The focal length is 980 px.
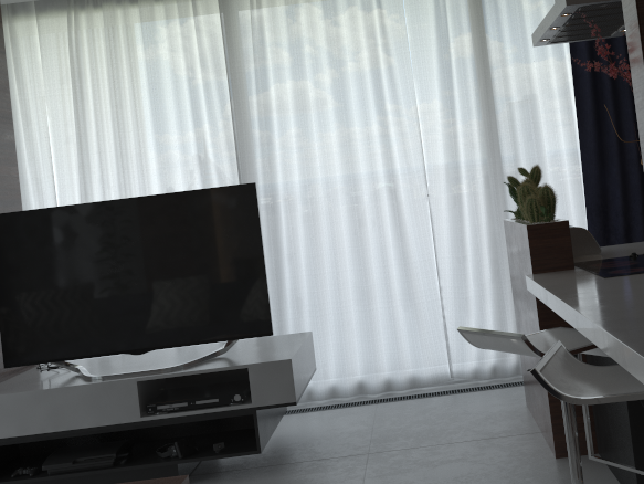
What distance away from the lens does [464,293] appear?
573 centimetres

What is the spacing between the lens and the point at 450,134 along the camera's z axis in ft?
18.6

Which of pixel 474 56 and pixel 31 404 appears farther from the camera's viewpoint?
pixel 474 56

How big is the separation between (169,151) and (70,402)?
1.95 meters

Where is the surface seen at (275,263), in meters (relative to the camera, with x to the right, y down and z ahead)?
(-0.27, 0.12, 5.82)

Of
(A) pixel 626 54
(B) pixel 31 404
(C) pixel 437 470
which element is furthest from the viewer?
(A) pixel 626 54

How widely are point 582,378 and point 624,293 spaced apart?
66 centimetres

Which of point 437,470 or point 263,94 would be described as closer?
point 437,470

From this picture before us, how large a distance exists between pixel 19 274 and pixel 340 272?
190cm

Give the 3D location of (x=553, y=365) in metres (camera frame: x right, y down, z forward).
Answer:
(0.57, 0.30, 2.40)

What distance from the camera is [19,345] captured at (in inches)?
183

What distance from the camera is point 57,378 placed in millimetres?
4718

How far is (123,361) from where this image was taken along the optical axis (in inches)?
197

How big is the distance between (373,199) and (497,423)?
64.1 inches

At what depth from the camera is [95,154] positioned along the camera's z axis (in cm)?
600

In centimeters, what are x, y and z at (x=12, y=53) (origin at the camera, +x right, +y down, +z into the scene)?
(-183, -113, 594)

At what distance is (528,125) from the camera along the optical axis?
565 centimetres

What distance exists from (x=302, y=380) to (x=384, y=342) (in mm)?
1340

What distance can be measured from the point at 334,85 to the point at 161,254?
174cm

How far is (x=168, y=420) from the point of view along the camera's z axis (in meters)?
4.39

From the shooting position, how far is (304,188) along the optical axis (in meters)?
5.81

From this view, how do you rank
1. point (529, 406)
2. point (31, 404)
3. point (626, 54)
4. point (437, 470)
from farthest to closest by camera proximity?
point (626, 54)
point (529, 406)
point (31, 404)
point (437, 470)

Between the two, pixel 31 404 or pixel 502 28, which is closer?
pixel 31 404
